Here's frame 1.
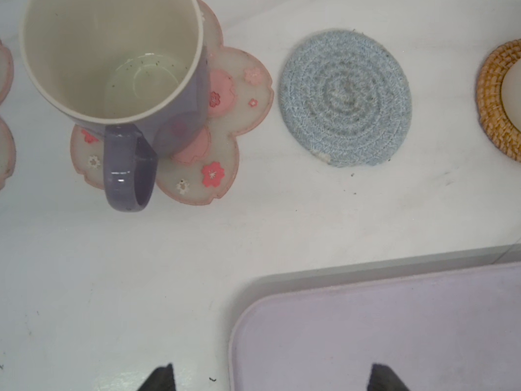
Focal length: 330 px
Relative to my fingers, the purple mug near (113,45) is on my left.
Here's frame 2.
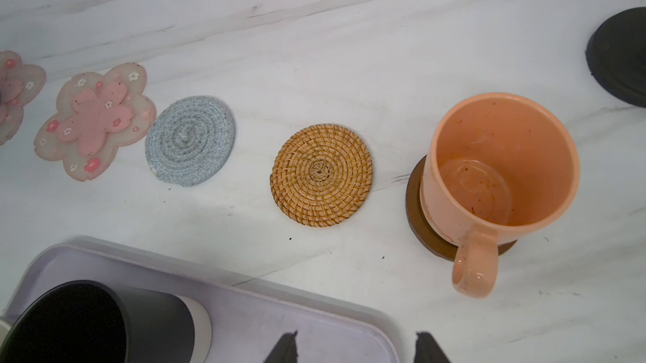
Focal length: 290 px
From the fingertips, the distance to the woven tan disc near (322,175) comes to 0.218 m.
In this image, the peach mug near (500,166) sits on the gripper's right.
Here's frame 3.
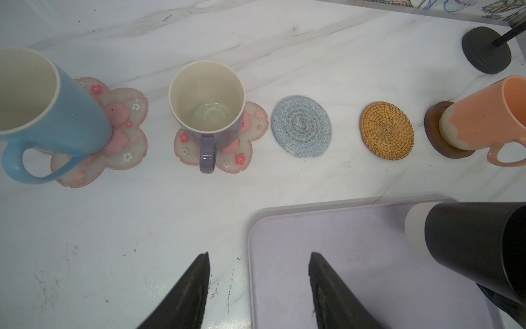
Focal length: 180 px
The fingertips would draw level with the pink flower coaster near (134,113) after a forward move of 0.219 m.
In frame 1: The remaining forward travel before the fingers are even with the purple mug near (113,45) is 0.178 m.
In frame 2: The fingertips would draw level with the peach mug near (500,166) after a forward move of 0.174 m.
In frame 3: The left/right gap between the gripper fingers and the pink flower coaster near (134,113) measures 0.192 m left.
